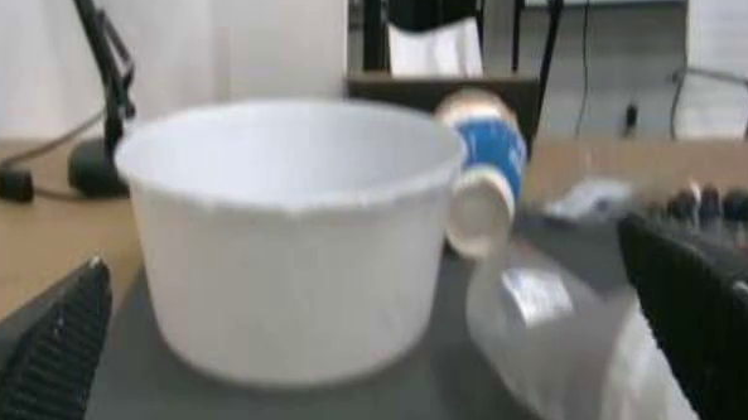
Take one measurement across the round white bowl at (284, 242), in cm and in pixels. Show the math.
Physical span ~ 16.9 cm
Edge pixels: (141, 247), (441, 238)
Span in the image = sqrt((441 - 141)**2 + (247 - 238)**2) = 300 px
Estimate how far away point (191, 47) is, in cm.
80.4
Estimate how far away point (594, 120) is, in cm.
280.8
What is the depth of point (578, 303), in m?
0.27
